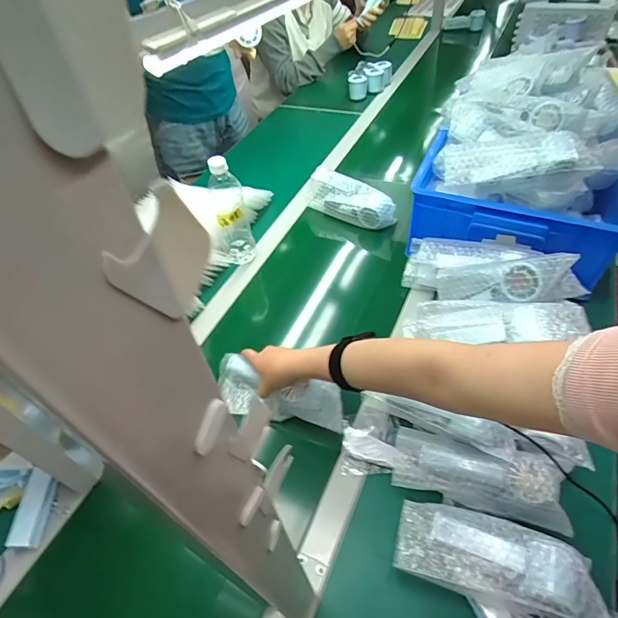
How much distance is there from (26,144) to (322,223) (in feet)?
3.104

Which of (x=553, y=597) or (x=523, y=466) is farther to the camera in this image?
(x=523, y=466)

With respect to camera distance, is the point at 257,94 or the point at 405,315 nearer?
the point at 405,315

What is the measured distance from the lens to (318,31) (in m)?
1.523

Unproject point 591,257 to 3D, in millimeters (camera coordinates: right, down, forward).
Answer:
(433, -79, 640)

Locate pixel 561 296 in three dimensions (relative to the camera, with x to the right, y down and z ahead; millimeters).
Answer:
(359, -18, 591)

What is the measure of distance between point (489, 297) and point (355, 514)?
14.20 inches

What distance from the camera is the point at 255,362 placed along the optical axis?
62.0 centimetres

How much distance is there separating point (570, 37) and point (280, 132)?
865 millimetres

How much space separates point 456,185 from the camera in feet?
2.232

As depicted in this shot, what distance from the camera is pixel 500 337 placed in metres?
0.539

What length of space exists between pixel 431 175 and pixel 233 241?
0.399 metres

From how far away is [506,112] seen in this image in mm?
707

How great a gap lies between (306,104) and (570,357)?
1.268 m

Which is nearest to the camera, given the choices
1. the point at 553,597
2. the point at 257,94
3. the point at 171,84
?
the point at 553,597

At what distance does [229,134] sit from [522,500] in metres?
1.175

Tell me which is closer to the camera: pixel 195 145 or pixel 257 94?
pixel 195 145

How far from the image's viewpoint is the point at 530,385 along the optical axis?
318mm

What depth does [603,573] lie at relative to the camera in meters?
0.495

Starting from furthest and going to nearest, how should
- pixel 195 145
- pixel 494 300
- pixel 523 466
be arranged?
pixel 195 145
pixel 494 300
pixel 523 466

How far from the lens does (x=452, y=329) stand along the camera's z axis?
56.5 cm

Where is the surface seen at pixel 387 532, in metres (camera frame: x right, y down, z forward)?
(0.097, 0.276, 0.516)

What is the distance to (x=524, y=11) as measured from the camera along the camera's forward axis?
4.353 ft
